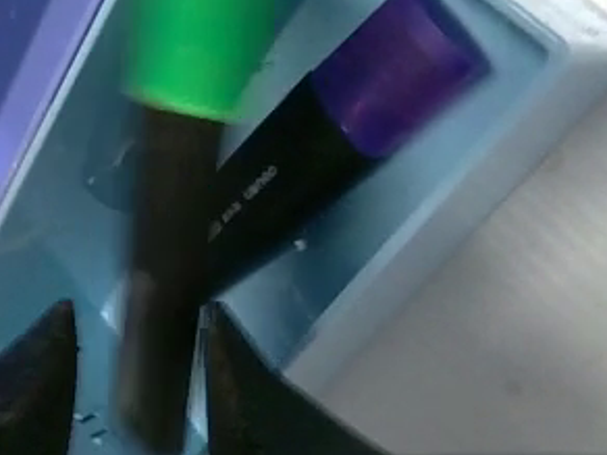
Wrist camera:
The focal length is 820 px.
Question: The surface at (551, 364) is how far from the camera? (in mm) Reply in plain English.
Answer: 199 millimeters from the camera.

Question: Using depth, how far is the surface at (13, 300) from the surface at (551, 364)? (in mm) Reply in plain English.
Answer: Just about 140 millimeters.

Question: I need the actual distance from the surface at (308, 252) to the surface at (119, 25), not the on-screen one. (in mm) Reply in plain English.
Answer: roughly 87 millimeters

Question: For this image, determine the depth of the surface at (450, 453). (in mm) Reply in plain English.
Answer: The camera is 215 millimeters from the surface at (450, 453).

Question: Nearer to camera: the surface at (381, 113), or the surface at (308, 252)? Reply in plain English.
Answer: Looks like the surface at (381, 113).

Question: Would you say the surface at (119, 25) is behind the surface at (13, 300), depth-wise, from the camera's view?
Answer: no

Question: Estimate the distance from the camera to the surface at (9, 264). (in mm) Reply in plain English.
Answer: 201 millimeters or so.

